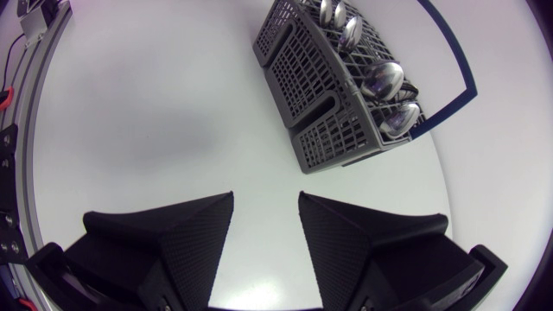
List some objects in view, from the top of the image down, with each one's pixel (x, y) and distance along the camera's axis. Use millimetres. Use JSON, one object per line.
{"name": "silver metal spoon", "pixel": [340, 11], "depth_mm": 151}
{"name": "silver metal spoon", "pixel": [326, 14], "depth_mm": 148}
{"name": "silver metal spoon", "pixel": [352, 32], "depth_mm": 137}
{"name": "silver metal spoon", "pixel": [382, 81], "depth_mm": 132}
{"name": "gray plastic cutlery basket", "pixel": [314, 87], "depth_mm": 195}
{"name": "silver metal spoon", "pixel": [399, 122], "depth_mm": 129}

